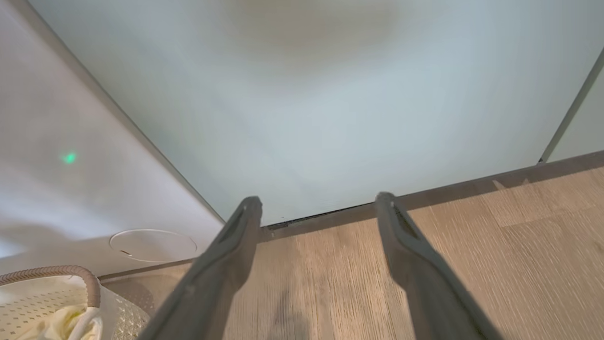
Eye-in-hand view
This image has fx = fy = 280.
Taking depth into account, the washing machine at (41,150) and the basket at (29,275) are 232 millimetres apart.
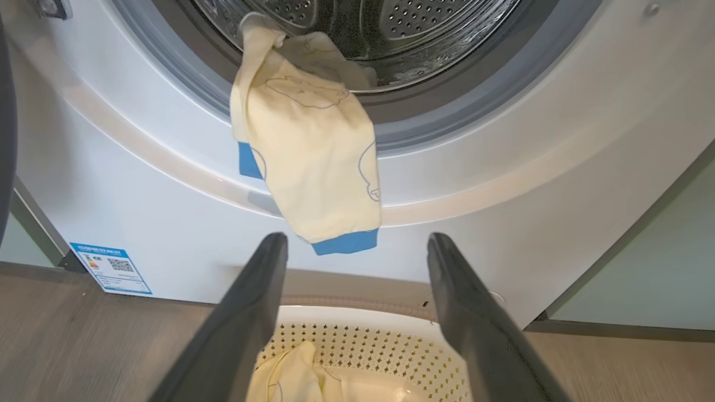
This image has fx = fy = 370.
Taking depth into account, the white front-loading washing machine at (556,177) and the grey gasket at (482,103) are 93 millimetres apart.
